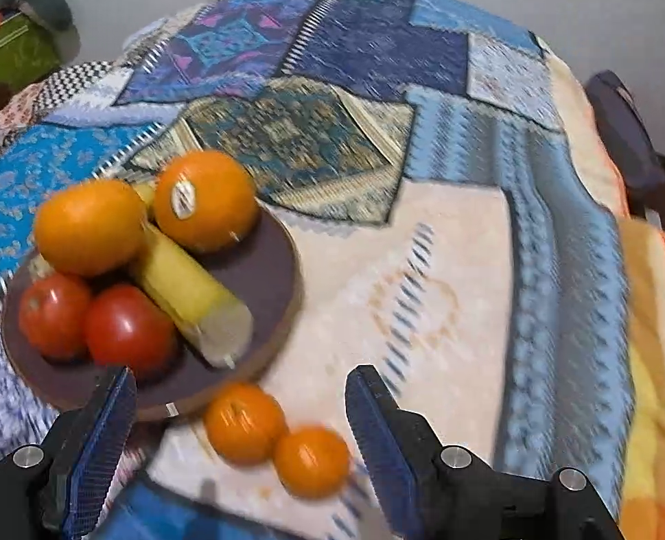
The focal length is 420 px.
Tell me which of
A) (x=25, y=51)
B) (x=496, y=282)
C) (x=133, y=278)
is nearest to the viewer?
(x=133, y=278)

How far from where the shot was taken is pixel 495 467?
0.618 ft

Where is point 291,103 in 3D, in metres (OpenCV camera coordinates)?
(-0.036, -0.168, 0.407)

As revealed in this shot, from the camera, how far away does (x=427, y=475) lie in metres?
0.075

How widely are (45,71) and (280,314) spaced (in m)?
1.683

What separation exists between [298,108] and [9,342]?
333 millimetres

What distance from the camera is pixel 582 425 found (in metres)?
0.194

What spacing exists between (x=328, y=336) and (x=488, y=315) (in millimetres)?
98

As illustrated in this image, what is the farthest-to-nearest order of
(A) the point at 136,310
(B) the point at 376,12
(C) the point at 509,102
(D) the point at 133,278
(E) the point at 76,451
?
(B) the point at 376,12
(C) the point at 509,102
(D) the point at 133,278
(A) the point at 136,310
(E) the point at 76,451

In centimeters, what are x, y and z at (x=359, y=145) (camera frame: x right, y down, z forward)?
(2.9, -11.8, 39.4)

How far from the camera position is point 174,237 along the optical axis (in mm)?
248

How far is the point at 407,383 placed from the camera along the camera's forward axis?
223mm

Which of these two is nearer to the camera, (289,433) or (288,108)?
(289,433)

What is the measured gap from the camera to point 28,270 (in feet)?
0.775

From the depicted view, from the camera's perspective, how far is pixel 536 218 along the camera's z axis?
0.923 ft

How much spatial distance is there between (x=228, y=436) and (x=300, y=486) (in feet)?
0.131

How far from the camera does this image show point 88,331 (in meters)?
0.188

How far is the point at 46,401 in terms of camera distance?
6.92 inches

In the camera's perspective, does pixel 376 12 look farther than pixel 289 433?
Yes

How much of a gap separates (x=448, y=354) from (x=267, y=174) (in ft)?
0.683

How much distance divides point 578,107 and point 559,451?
19.43 inches

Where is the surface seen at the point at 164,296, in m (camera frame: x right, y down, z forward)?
(-0.088, 0.014, 0.211)

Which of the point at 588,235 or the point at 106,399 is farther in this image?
the point at 588,235
